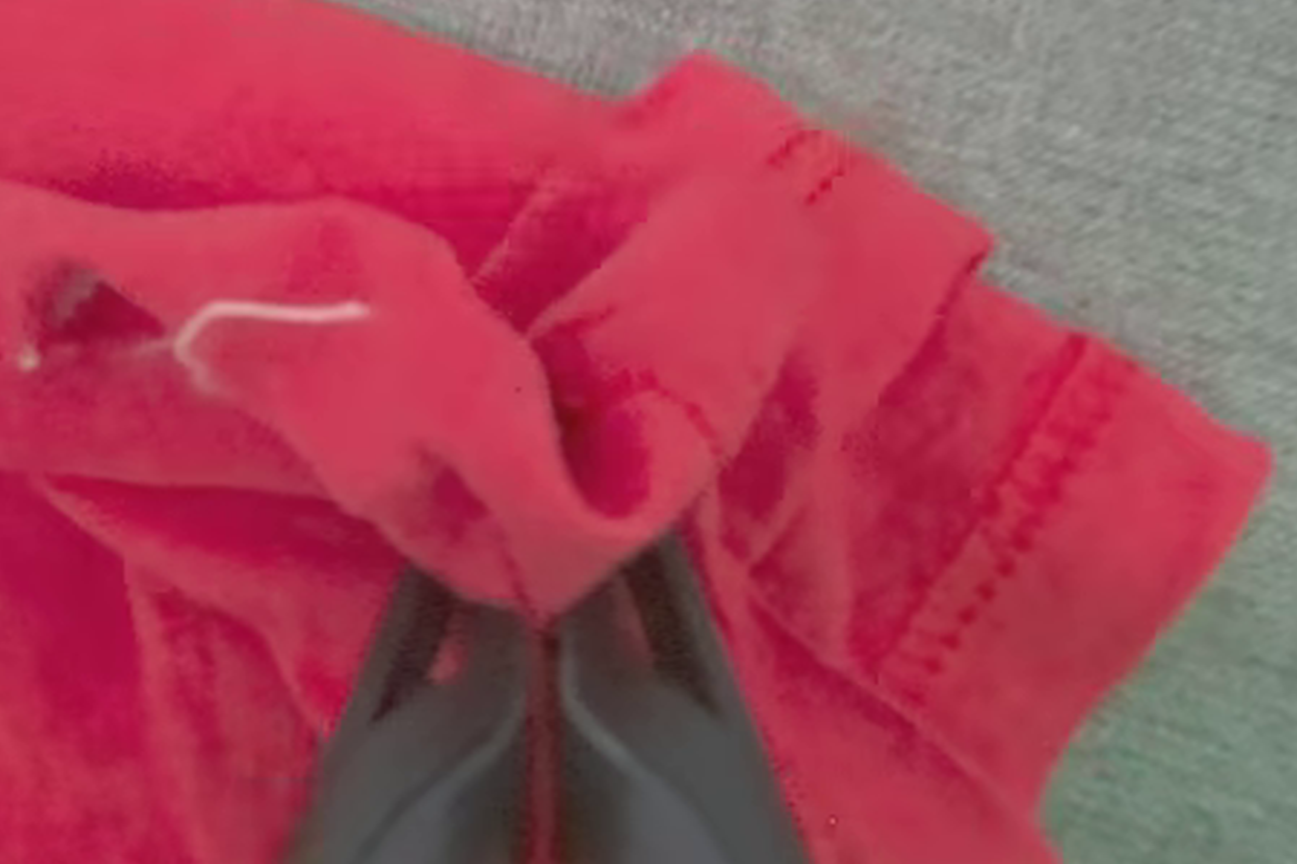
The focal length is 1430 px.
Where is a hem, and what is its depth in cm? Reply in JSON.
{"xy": [1032, 475], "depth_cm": 11.3}
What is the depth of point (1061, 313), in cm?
12.6
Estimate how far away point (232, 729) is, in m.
0.116
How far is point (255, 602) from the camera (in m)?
0.113
